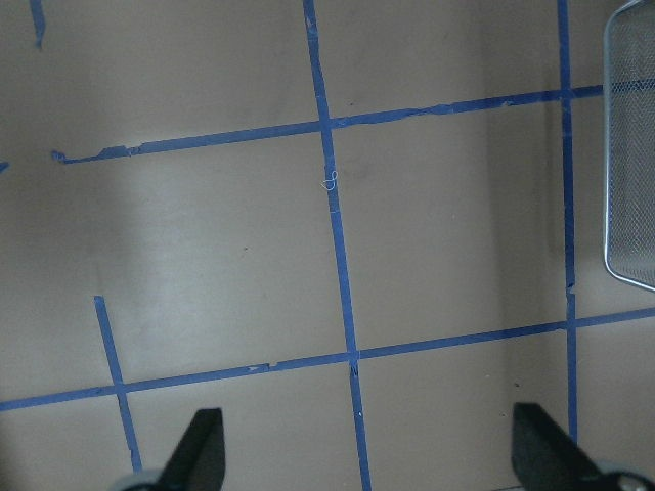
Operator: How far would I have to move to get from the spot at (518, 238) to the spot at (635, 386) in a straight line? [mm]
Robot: 224
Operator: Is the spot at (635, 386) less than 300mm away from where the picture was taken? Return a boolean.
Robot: false
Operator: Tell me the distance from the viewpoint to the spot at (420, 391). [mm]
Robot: 510
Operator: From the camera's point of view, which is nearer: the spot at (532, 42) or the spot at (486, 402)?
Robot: spot at (532, 42)
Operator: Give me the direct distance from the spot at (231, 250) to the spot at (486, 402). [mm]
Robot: 320
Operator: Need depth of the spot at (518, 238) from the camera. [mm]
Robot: 484
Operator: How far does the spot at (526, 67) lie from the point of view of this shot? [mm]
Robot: 452
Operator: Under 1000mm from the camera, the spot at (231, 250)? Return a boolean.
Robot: true
